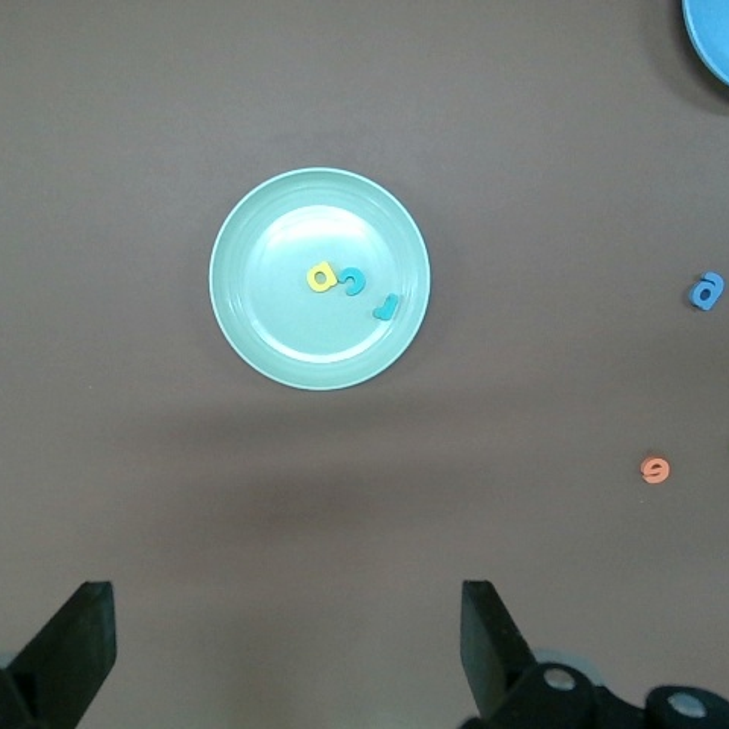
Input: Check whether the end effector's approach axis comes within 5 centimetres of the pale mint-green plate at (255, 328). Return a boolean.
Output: False
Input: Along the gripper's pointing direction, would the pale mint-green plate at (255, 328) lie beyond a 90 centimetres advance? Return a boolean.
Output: False
